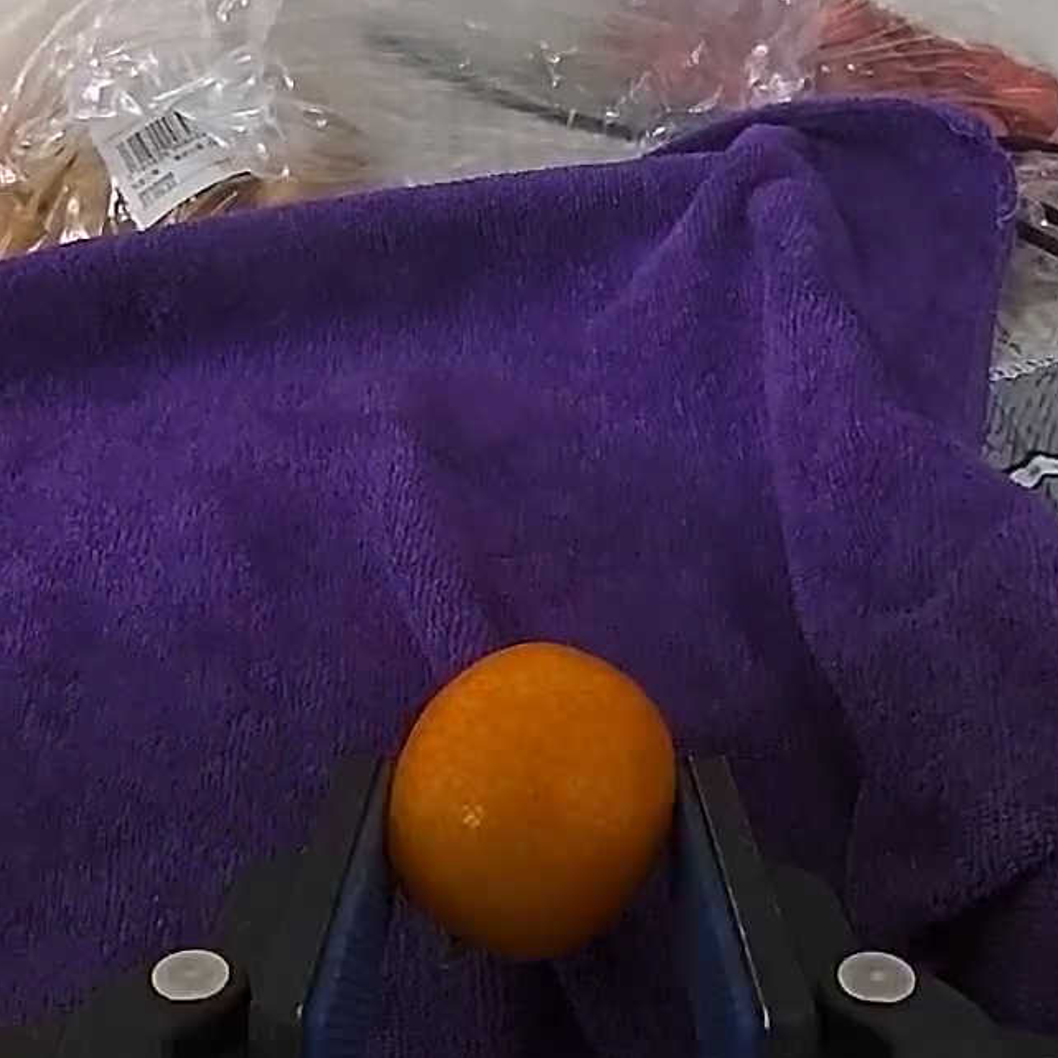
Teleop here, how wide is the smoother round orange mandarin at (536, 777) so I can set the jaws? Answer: Around 0.030 m
